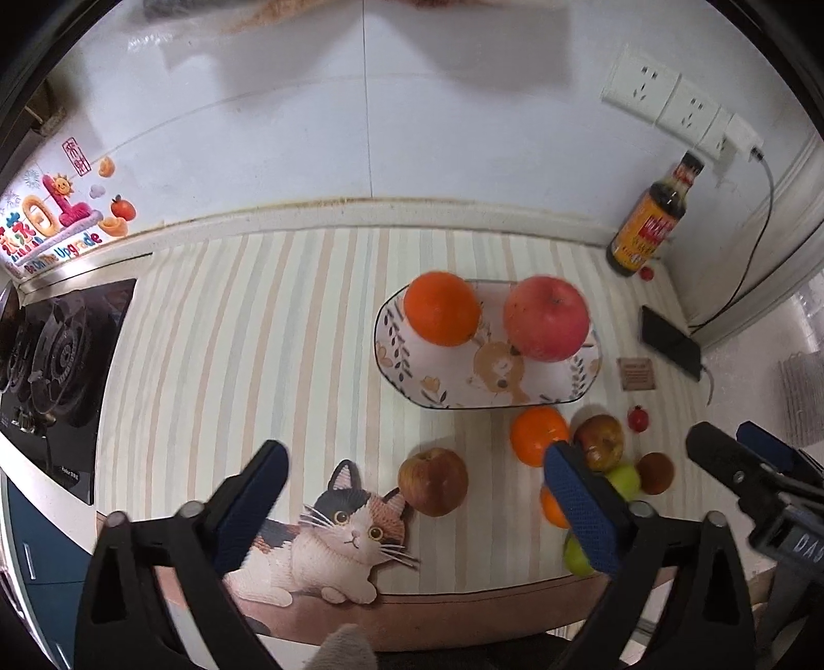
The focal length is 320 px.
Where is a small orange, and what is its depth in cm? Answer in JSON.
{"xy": [442, 308], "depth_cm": 30.2}
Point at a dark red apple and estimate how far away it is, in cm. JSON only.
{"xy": [433, 480], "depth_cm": 25.6}
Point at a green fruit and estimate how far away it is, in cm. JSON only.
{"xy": [576, 562], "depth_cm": 23.9}
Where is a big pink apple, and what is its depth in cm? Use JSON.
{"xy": [545, 310], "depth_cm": 29.4}
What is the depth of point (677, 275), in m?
0.440
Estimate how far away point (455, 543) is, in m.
0.279
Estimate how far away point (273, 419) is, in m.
0.321
